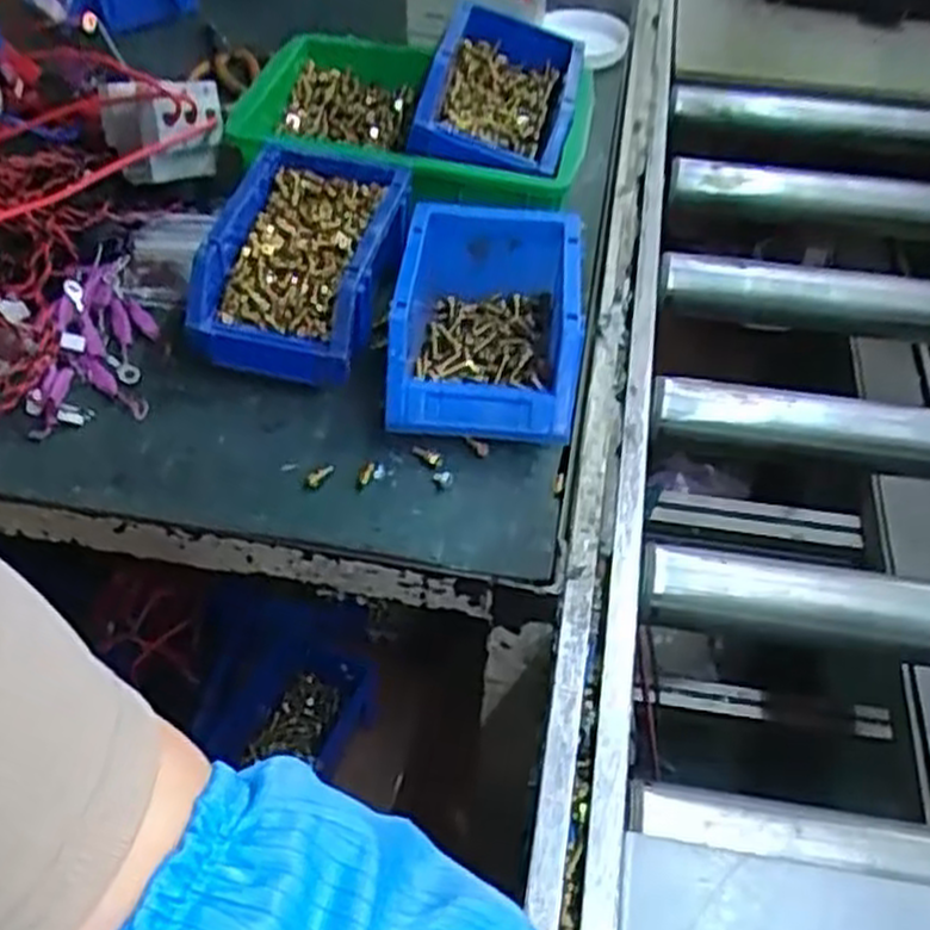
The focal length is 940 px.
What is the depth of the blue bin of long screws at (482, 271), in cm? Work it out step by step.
Endpoints: (488, 207), (488, 440)
Real size ≈ 14.4 cm
Apparent size = 440 − 207 = 233 px
Distance from the camera = focal length × real size / apparent size = 940 × 14.4 / 233 = 58.1 cm
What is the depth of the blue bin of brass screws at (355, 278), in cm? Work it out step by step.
Endpoints: (321, 152), (272, 378)
Real size ≈ 15.2 cm
Apparent size = √((321 − 272)² + (378 − 152)²) = 231 px
Distance from the camera = focal length × real size / apparent size = 940 × 15.2 / 231 = 61.9 cm
